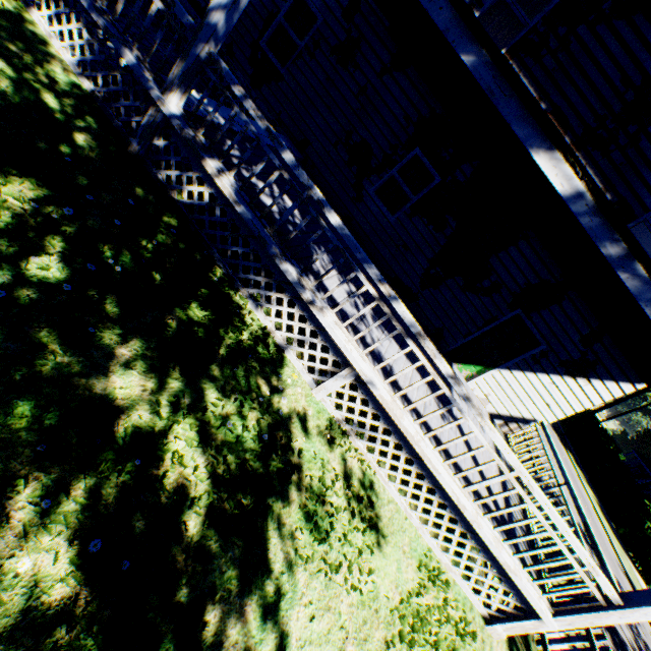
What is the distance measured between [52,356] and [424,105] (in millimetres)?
9015

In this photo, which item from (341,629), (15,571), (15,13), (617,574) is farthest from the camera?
(617,574)

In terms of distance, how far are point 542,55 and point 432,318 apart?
6271mm

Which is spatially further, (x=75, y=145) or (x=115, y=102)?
(x=115, y=102)

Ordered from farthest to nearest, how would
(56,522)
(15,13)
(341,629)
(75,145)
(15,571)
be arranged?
(15,13)
(75,145)
(341,629)
(56,522)
(15,571)

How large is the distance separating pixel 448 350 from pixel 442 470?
196 inches

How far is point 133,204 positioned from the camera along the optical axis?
475 centimetres

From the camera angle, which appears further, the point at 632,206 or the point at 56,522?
the point at 632,206

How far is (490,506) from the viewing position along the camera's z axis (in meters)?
5.87

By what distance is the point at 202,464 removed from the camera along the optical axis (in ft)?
11.2

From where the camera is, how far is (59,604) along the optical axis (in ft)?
7.11

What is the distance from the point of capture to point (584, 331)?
812 centimetres

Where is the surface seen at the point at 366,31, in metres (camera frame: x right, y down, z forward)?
(1.01, -7.19, 7.95)

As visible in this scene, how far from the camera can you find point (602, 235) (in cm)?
348

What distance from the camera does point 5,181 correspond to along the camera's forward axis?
348cm

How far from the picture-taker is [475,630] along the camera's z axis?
203 inches

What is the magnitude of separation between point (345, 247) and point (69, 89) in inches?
220

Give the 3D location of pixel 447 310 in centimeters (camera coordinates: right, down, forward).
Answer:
(341, -41, 914)

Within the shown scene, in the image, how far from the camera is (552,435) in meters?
25.1

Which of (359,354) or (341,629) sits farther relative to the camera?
(359,354)

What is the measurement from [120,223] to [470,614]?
317 inches

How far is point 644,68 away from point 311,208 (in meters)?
7.64

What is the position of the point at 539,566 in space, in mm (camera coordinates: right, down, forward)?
(3274, 3678, 4977)
